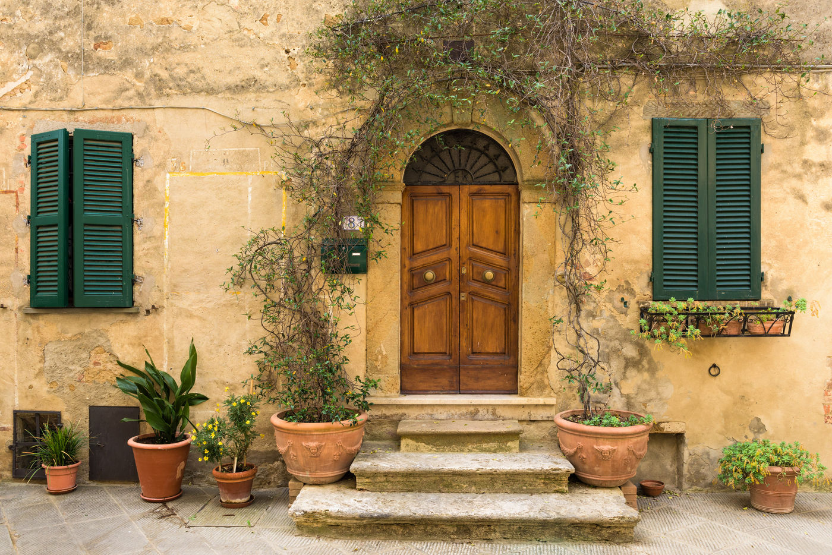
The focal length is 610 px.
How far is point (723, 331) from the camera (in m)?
4.777
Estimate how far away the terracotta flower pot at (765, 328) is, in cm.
477.3
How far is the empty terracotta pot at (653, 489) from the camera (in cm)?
479.7
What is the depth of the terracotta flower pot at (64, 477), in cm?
489.8
